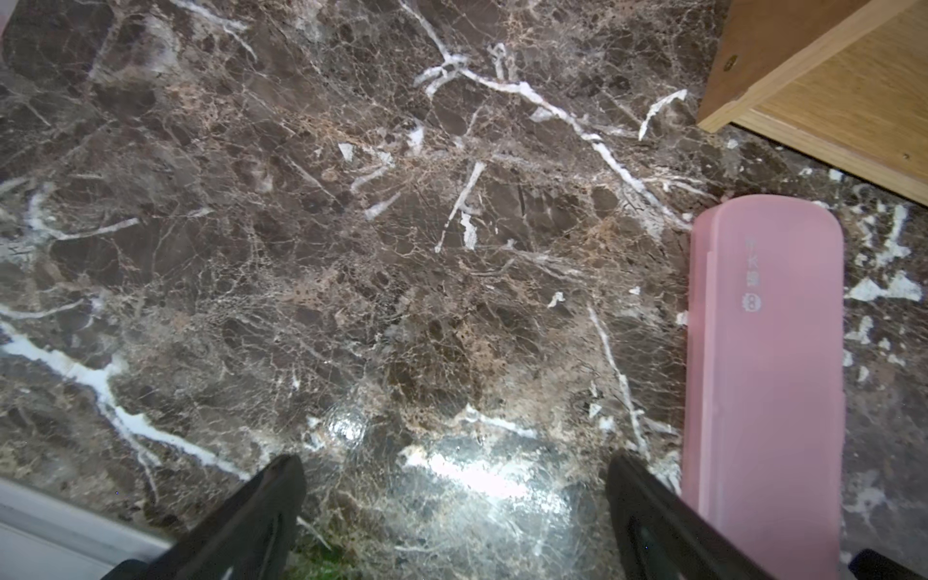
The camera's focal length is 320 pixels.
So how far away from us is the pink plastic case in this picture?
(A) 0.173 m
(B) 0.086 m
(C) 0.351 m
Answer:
A
